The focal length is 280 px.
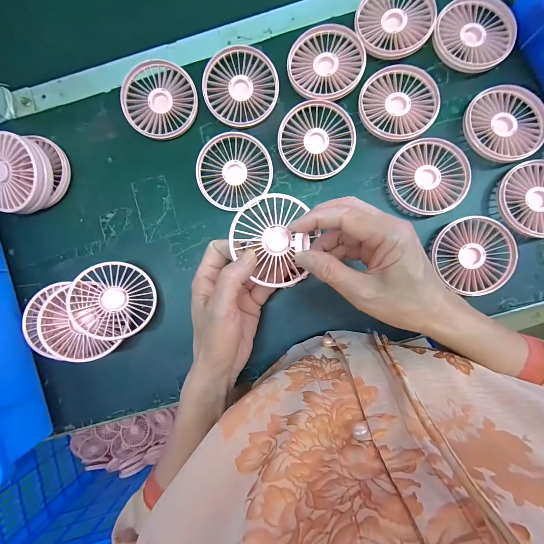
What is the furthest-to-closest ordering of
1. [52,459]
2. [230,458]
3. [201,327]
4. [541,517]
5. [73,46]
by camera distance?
[52,459] → [73,46] → [201,327] → [230,458] → [541,517]

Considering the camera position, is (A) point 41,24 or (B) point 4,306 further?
(A) point 41,24

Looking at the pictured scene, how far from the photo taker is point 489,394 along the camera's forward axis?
7.41 inches

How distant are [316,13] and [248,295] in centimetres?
35.7

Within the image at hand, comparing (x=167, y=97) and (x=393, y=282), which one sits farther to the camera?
(x=167, y=97)

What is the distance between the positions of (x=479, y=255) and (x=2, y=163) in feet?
1.79

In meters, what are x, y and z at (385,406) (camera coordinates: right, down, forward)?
(0.079, 0.093, 0.192)

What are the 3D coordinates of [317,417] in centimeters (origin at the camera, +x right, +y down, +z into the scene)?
(3.2, 10.3, 19.6)

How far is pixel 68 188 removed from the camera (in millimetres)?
348

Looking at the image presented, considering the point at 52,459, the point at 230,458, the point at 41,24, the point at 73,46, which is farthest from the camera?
the point at 52,459

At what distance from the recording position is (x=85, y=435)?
88.8cm

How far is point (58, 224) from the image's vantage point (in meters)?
0.35

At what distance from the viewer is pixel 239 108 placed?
1.094 ft

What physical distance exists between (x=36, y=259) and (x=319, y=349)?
14.37 inches

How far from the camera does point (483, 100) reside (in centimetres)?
32.2

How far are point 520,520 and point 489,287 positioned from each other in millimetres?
253

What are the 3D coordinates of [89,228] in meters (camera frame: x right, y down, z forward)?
(-0.227, -0.054, 0.344)

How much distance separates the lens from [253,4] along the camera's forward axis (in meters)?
0.77

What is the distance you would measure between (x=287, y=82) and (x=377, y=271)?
0.858 ft

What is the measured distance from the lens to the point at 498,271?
1.027ft

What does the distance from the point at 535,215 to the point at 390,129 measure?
188 millimetres

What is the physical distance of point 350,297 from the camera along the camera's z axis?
8.71 inches

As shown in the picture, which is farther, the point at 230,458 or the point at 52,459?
the point at 52,459
